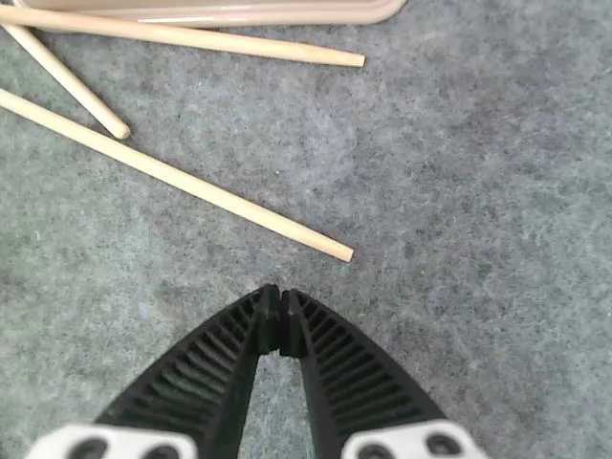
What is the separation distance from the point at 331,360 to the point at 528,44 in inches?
5.14

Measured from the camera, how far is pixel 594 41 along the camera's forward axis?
0.152m

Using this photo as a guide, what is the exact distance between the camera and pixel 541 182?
0.475 feet

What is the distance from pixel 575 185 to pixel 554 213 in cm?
1.2

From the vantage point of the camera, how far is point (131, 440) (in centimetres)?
7.2

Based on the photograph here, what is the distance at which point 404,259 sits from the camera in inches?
5.58

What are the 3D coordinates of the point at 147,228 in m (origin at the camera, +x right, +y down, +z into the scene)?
(-0.056, -0.001, 0.145)

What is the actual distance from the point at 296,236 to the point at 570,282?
0.294ft

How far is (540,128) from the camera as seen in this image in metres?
0.148

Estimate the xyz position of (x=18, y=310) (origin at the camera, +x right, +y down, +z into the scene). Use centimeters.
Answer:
(-9.7, 2.6, 14.2)

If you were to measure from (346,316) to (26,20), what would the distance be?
150 millimetres

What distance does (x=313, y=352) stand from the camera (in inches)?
4.01

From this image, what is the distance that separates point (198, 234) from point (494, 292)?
0.099 m

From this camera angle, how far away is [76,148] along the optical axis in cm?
15.0

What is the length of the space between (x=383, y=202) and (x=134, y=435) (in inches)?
3.93

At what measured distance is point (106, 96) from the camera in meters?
0.152

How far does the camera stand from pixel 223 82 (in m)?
0.152

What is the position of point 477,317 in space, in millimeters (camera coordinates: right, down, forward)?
(52, 28, 139)

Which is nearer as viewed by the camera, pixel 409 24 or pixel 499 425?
pixel 499 425
